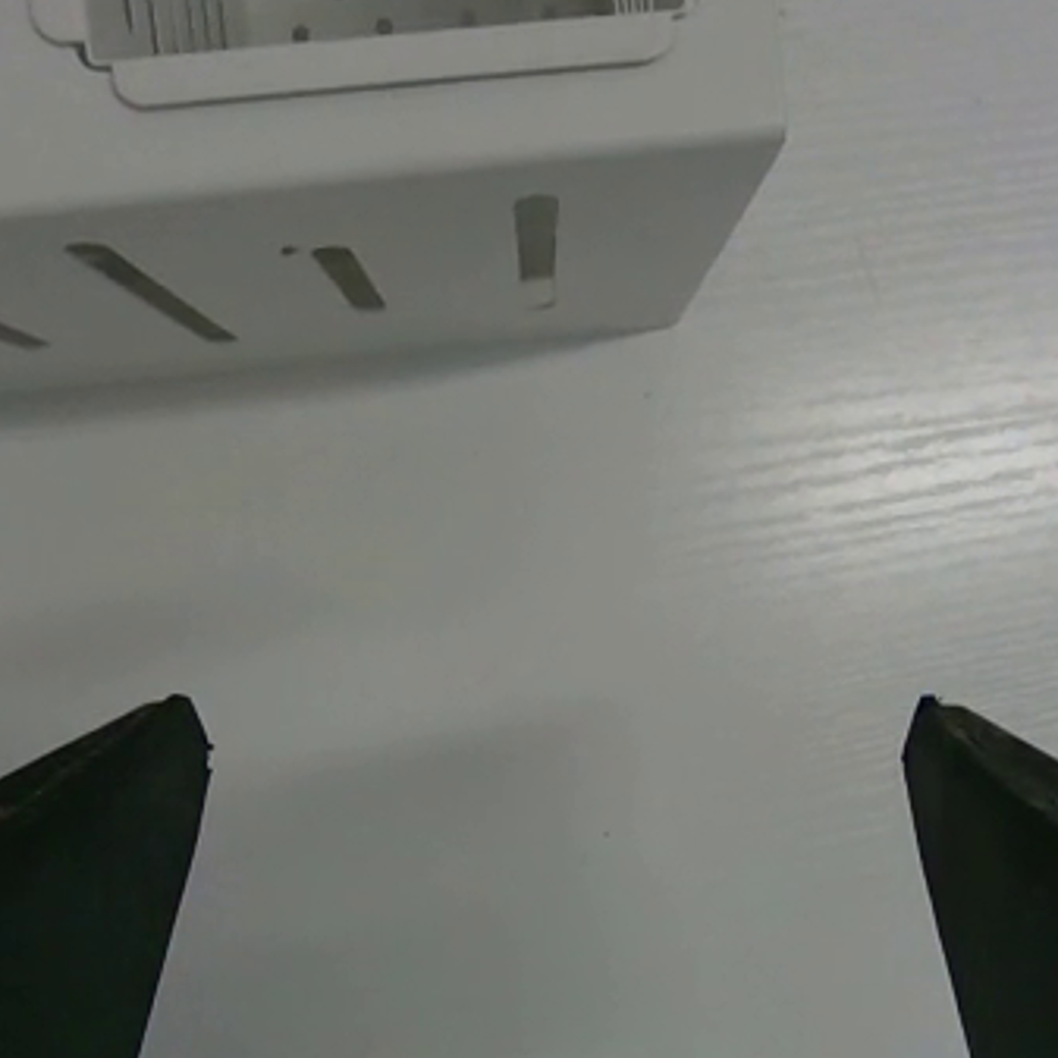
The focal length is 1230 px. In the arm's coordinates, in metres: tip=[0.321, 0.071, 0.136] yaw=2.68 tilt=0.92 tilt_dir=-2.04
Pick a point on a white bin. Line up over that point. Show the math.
White bin: pixel (215, 205)
Spot straight below the gripper: (569, 691)
Offset right in the picture ≈ -0.042 m
Offset up in the picture ≈ 0.066 m
Picture right, in the arm's axes = (cos(yaw), sin(yaw)) = (cos(2.68), sin(2.68)) = (-0.895, 0.445)
Picture up, in the arm's axes = (-sin(yaw), cos(yaw)) = (-0.445, -0.895)
Move = offset right × picture right + offset up × picture up = -0.042 × (-0.895, 0.445) + 0.066 × (-0.445, -0.895) = (0.008, -0.078) m
New position = tip + move = (0.321, 0.071) + (0.008, -0.078) = (0.329, -0.007) m
Distance to move = √(0.008² + (-0.078)²) = 0.078 m
Lined up to begin with (within 0.02 m)? 0.078 ≥ 0.02, so no
